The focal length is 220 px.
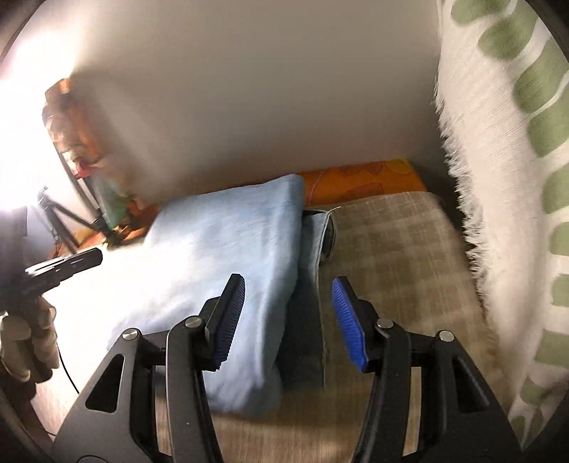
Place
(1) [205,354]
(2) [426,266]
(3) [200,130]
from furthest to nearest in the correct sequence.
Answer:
(3) [200,130] → (2) [426,266] → (1) [205,354]

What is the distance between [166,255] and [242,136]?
0.176 metres

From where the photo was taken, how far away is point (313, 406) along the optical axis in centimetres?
13.5

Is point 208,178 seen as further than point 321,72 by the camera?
Yes

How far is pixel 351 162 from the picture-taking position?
0.294 m

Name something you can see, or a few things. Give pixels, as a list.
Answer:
- stitched hem [316,246]

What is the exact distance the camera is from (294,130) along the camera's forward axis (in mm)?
260

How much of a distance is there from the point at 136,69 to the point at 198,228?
227 mm

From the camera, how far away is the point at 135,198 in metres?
0.313

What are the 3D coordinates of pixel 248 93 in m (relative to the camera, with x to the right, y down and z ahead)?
(-0.044, -0.156, 0.221)

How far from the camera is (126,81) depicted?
7.08 inches

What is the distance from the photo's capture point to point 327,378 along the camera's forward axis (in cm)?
15.0

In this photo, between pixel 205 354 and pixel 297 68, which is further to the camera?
pixel 297 68

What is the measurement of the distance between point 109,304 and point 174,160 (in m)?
0.240

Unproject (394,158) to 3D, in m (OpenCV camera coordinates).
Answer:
(0.161, -0.101, 0.284)

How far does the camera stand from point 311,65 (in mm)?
194

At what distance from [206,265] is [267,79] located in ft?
0.694

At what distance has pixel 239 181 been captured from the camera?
0.320 m
